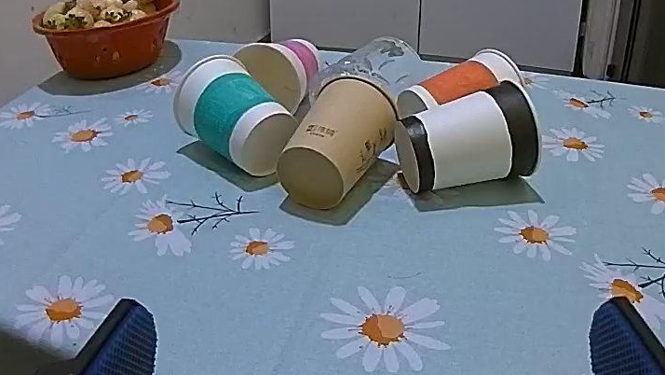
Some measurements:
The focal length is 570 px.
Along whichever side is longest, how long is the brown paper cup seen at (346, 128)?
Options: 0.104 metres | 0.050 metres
0.104 metres
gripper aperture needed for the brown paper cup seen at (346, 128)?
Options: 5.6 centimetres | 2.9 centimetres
5.6 centimetres
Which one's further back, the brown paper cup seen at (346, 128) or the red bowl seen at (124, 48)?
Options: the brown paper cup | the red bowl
the red bowl
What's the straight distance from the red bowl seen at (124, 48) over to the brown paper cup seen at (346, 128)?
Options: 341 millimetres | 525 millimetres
341 millimetres
